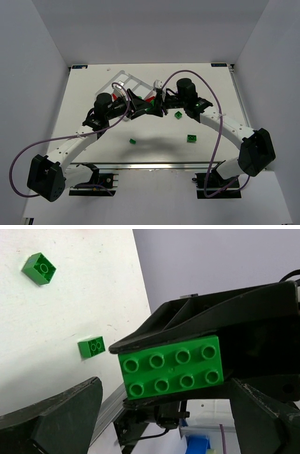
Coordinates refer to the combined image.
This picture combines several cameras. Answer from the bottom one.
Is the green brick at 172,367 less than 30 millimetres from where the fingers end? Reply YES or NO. YES.
